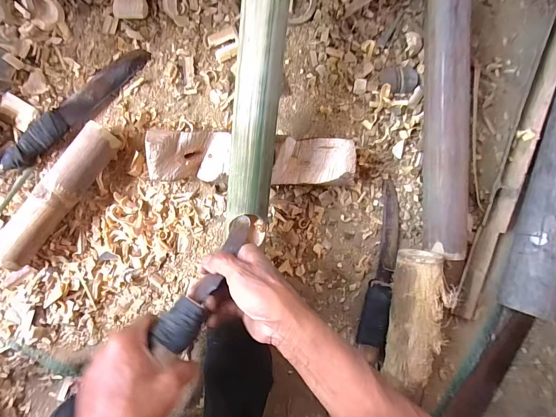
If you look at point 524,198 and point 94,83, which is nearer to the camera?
point 94,83

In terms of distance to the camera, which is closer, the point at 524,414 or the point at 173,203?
the point at 173,203

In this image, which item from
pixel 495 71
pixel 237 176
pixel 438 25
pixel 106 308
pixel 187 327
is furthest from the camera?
pixel 495 71

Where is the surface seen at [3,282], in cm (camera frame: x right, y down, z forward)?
(-40.4, 10.9, 41.7)

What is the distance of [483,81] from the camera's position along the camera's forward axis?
0.569 m

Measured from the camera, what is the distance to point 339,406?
30.3cm

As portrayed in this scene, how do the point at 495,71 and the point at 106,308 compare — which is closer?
the point at 106,308

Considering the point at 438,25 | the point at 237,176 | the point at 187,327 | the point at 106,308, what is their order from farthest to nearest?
the point at 438,25, the point at 106,308, the point at 237,176, the point at 187,327

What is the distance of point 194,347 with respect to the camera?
1.584 feet

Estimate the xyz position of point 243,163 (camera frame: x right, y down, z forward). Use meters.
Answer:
(-0.046, -0.058, 0.401)

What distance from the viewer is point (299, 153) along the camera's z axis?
0.492m

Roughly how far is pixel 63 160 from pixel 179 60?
0.222 metres

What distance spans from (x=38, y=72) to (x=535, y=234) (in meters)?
0.790

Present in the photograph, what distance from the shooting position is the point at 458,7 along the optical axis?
1.598 ft

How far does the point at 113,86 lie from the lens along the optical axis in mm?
441

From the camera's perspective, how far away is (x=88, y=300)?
44.3 centimetres

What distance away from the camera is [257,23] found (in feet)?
1.230

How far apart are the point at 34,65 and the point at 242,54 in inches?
12.02

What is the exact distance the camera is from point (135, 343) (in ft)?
0.930

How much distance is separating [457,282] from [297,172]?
0.341 metres

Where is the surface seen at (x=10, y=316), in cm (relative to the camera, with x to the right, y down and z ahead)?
(-39.6, 15.9, 42.1)

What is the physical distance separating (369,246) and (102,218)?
0.429m

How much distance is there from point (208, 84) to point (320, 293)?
380mm
